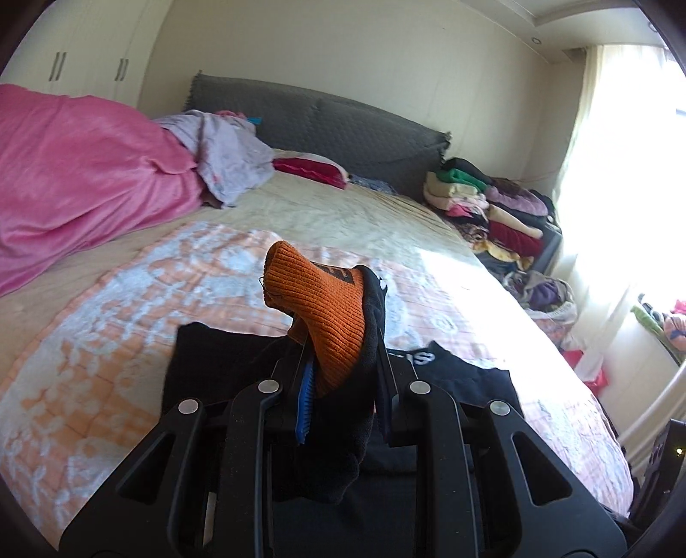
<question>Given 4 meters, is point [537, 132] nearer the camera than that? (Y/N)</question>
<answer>Y</answer>
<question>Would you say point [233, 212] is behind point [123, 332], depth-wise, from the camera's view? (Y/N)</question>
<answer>Y</answer>
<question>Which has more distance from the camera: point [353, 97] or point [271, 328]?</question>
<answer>Point [353, 97], I'd say.</answer>
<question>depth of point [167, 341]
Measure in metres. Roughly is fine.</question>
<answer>About 0.25 meters from the camera.</answer>
